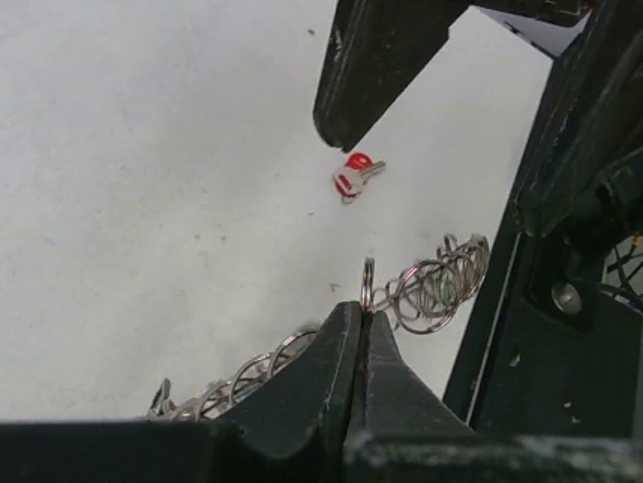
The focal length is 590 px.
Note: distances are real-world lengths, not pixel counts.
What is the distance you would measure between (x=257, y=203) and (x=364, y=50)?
29.3 centimetres

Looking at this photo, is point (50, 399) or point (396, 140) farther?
point (396, 140)

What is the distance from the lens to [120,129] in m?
0.438

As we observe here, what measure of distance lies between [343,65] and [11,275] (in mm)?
288

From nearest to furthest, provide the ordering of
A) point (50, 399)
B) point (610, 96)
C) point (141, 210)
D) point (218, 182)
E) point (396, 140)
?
1. point (610, 96)
2. point (50, 399)
3. point (141, 210)
4. point (218, 182)
5. point (396, 140)

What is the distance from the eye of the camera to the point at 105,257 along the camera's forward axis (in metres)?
0.389

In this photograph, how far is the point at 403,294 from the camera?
0.430 meters

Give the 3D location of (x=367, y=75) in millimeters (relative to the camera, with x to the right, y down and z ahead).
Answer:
(13, -46, 164)

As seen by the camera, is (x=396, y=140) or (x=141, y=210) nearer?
(x=141, y=210)

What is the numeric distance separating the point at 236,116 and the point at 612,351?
0.373 meters

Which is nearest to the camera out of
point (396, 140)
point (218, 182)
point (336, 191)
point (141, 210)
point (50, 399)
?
point (50, 399)

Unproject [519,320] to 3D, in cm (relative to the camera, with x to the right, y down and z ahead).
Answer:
(16.3, 6.5, 47.2)

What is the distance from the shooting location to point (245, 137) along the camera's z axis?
471 mm

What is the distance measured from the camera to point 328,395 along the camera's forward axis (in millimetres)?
89

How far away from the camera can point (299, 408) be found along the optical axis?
0.275 ft

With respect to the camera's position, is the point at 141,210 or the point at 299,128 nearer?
the point at 141,210

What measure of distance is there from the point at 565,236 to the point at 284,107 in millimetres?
273

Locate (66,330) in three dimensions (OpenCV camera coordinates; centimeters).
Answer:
(-14.9, 5.2, 35.9)

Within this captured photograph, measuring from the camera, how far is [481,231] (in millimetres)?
503

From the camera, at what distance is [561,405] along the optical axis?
0.443 metres

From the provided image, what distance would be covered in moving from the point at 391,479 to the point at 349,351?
0.079 meters

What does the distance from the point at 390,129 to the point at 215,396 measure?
28.5 cm

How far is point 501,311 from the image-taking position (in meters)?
0.470
